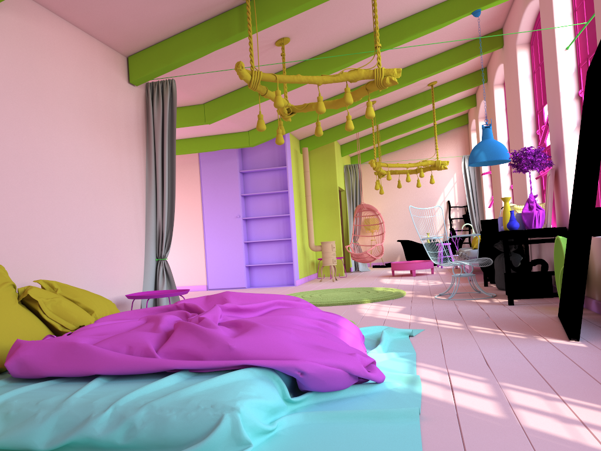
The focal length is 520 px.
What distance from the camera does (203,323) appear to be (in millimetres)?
2743

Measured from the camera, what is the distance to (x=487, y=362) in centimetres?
329

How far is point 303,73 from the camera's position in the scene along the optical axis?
7.20 meters

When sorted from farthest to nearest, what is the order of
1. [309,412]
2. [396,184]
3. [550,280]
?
1. [396,184]
2. [550,280]
3. [309,412]

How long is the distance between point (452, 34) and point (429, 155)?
273 inches

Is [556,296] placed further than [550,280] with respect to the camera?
No

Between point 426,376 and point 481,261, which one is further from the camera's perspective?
point 481,261

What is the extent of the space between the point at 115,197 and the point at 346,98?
249 centimetres

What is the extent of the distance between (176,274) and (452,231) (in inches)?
307

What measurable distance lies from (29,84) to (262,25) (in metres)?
2.30

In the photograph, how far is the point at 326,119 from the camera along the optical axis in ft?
34.2

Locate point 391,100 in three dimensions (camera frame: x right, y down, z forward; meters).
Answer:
(1.85, -2.68, 10.61)

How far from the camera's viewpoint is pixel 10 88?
391 centimetres

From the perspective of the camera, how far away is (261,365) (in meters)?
2.48

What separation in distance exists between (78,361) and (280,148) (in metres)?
8.24

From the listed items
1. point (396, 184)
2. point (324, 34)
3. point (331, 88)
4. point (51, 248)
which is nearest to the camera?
point (51, 248)

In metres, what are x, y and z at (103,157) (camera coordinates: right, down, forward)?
(-1.90, -0.71, 5.01)

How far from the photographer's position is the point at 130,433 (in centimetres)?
213

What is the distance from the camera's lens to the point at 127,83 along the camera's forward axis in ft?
18.2

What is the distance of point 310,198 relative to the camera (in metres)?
10.8

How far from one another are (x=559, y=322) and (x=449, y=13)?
4278 millimetres

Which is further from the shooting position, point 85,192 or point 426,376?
point 85,192

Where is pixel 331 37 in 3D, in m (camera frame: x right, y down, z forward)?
(0.41, -2.51, 6.74)
